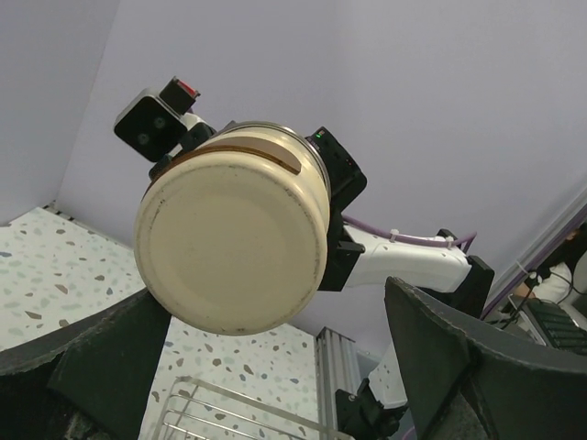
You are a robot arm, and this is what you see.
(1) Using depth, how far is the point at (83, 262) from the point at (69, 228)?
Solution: The distance of the point at (83, 262) from the point at (69, 228) is about 10.9 cm.
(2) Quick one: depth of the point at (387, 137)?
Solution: The point at (387, 137) appears at a camera distance of 74.5 cm.
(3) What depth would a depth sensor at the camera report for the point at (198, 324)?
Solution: The camera is separated from the point at (198, 324) by 12.3 cm.
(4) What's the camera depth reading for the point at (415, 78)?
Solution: In this image, the depth of the point at (415, 78) is roughly 69.7 cm.
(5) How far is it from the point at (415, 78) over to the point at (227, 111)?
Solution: The point at (227, 111) lies at a distance from the point at (415, 78) of about 38.3 cm.
